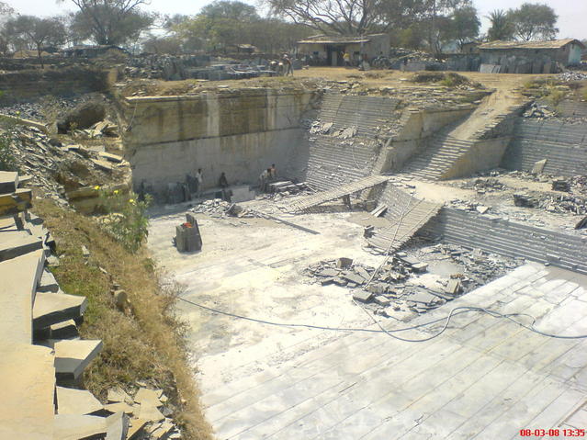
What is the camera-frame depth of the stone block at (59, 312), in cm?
353.5
